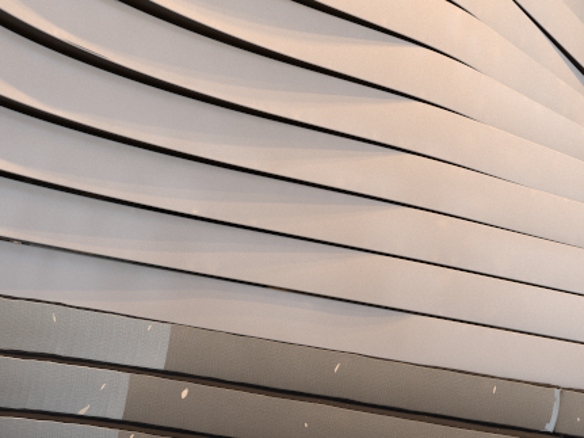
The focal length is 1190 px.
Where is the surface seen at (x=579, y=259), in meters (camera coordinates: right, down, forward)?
(1.09, 0.16, 4.60)

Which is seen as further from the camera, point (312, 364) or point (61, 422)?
point (312, 364)

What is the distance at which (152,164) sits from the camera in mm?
3769

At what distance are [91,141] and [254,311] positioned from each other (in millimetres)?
834

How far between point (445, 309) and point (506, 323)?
28cm

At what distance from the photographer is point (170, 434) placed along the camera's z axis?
151 inches

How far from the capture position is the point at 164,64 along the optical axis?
11.7 feet

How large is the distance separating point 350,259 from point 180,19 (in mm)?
1040

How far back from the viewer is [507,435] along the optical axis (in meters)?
4.09

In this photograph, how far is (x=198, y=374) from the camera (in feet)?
13.0

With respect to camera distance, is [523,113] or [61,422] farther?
[523,113]

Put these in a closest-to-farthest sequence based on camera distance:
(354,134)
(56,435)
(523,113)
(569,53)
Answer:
(56,435), (354,134), (523,113), (569,53)

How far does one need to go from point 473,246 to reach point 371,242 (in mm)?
426

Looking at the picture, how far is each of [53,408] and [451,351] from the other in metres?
1.43

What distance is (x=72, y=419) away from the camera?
3747 mm

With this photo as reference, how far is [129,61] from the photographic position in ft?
11.3

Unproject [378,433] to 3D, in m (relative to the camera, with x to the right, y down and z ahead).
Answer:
(0.29, 0.72, 3.99)

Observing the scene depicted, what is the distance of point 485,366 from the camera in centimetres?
430

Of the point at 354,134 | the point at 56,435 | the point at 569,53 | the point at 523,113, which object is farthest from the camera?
the point at 569,53

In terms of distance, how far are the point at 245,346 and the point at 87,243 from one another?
0.66m

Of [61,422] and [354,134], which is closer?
[61,422]

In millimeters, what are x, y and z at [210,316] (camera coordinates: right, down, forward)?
(-272, 327, 3977)

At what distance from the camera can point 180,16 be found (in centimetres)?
354
